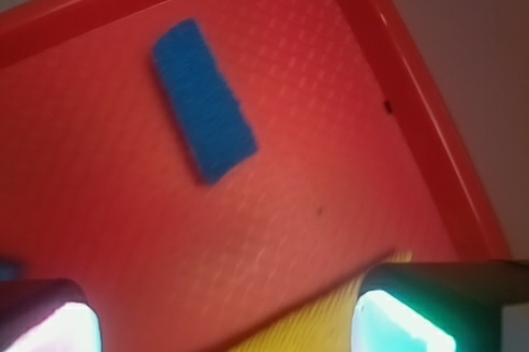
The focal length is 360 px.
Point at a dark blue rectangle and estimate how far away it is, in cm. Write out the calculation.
Pixel: (205, 101)
Edge pixels: (174, 113), (228, 87)
Size in pixels = √((228 - 174)² + (113 - 87)²) = 60 px
True size ≈ 3.0 cm
Depth = focal length · true size / size in pixels = 360 · 3.0 / 60 = 18.0 cm
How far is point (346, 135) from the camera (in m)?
0.19
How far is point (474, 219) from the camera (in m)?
0.17
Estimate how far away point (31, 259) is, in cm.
16.4
